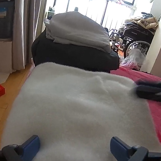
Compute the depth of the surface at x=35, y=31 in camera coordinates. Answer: 155.1 centimetres
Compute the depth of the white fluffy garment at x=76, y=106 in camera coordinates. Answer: 18.9 centimetres
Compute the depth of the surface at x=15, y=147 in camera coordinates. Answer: 9.0 centimetres
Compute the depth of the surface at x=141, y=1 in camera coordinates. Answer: 265.6 centimetres
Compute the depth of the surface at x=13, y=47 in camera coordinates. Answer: 132.1 centimetres
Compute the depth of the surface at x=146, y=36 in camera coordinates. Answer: 198.2 centimetres
